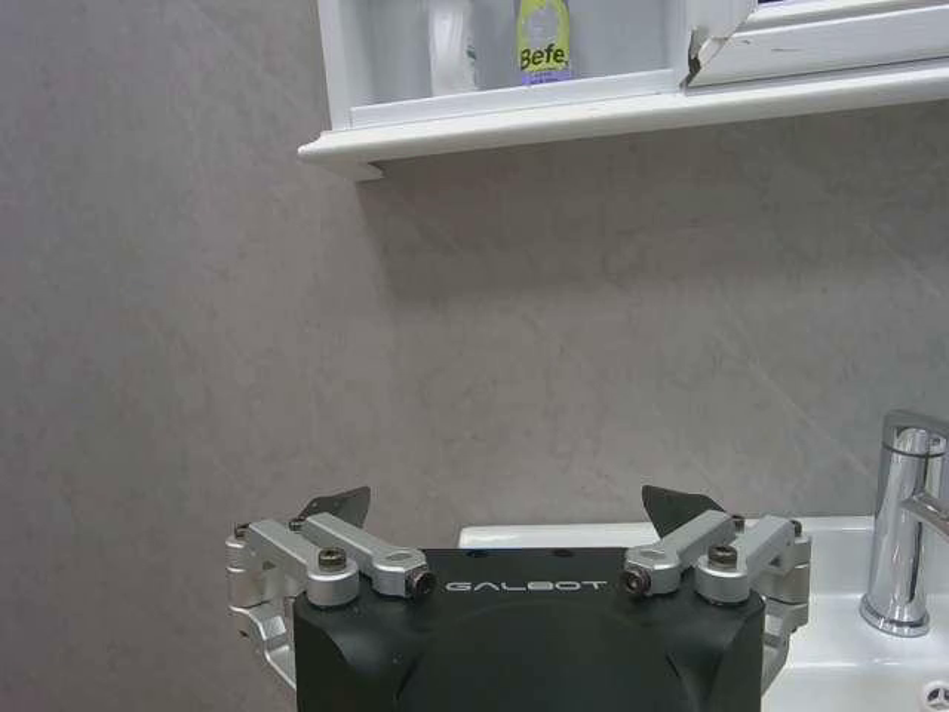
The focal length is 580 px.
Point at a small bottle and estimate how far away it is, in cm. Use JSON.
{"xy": [540, 37], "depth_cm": 46.4}
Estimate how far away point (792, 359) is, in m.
0.548
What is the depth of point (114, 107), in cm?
59.5
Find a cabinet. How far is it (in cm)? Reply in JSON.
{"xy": [490, 128], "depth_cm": 43.9}
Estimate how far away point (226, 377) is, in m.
0.630
